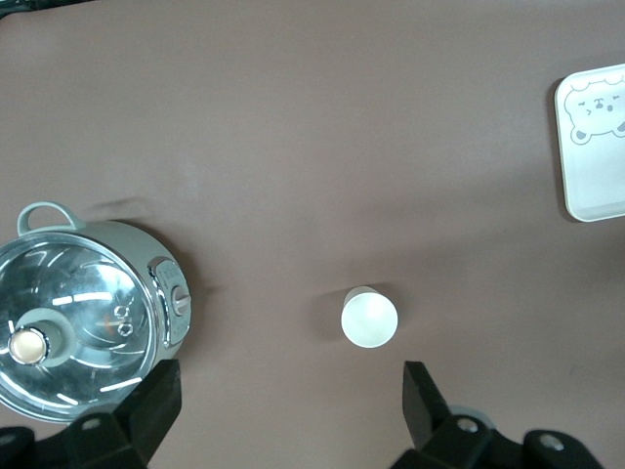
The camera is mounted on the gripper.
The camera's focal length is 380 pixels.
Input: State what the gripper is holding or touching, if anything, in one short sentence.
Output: The gripper doesn't appear to be holding anything, as its fingers are open with nothing between them.
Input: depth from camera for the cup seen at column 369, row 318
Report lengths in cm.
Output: Looks like 51.3 centimetres.
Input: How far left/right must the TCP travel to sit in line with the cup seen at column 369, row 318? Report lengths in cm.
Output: It's 8.3 centimetres right.
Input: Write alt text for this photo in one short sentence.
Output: A pot with a glass lid, a small white cylindrical object and a white tray with a bear drawing sit on a plain surface, with black gripper fingers at the bottom edge.
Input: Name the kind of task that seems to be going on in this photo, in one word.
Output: Manipulation
